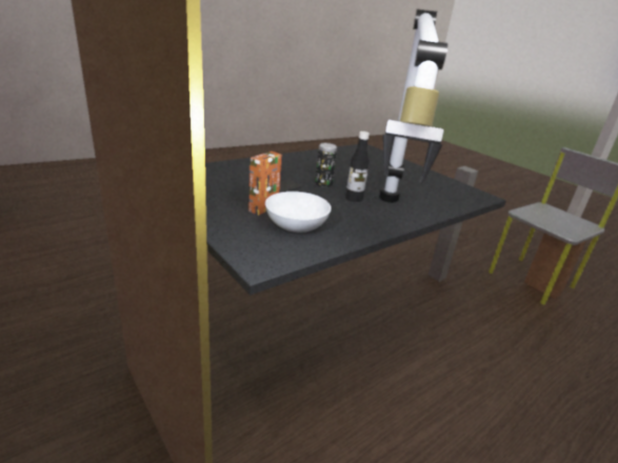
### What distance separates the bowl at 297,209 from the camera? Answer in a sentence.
The picture puts the bowl at 297,209 at a depth of 125 cm.

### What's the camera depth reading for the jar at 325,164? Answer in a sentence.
Relative to the camera, the jar at 325,164 sits at a depth of 144 cm.

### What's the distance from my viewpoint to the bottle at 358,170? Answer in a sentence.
Seen from the camera, the bottle at 358,170 lies at a depth of 134 cm.

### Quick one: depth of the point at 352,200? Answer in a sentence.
The point at 352,200 lies at roughly 139 cm from the camera.

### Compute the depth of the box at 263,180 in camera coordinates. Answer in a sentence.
The distance between the camera and the box at 263,180 comes out to 120 cm.

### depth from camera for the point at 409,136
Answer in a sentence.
The distance between the camera and the point at 409,136 comes out to 88 cm.

